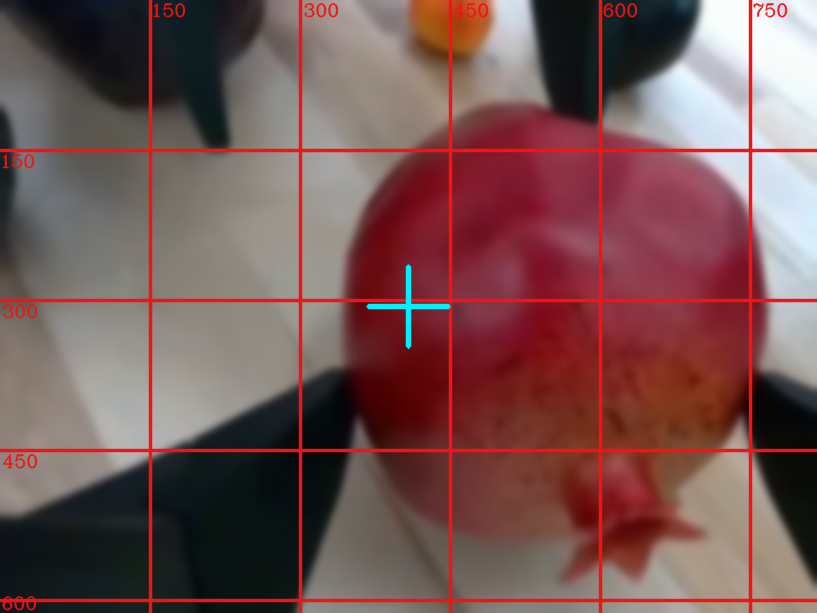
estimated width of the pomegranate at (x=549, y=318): 6.6 centimetres
